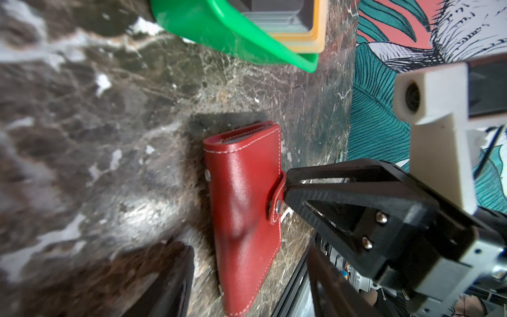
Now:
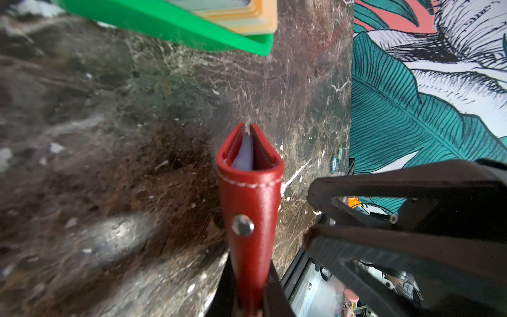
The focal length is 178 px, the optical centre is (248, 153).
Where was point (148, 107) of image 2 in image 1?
[210, 114]
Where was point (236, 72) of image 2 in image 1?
[272, 82]
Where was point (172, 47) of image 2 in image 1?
[229, 60]
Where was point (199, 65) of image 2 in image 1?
[247, 76]
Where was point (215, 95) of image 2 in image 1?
[256, 103]
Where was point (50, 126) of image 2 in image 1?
[147, 130]
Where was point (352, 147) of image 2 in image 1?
[350, 152]
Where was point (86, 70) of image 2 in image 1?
[173, 81]
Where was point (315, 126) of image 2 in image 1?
[324, 131]
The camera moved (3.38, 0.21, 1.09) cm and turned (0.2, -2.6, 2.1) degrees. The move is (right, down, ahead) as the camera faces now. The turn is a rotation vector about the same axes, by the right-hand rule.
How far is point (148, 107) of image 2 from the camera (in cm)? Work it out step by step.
Match in image 1: (210, 114)
Lens distortion: small
Without the rotation = (210, 114) rotated by (-0.2, 2.6, -2.1) degrees = (217, 116)
Shift in x = 217 - 148 = 69 px
Pixels from centre = 217 - 248 = -31 px
Depth = (focal length * move right - pixels from centre * move ahead) / shift = (178 * 3.38 - (-31) * 1.09) / 69 = (601.64 - (-33.79)) / 69 = 635.43 / 69 = 9.2 cm
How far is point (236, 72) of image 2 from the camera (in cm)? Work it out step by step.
Match in image 1: (272, 82)
Lens distortion: small, but non-square pixels can throw off triangulation
Estimated depth ~ 13.9 cm
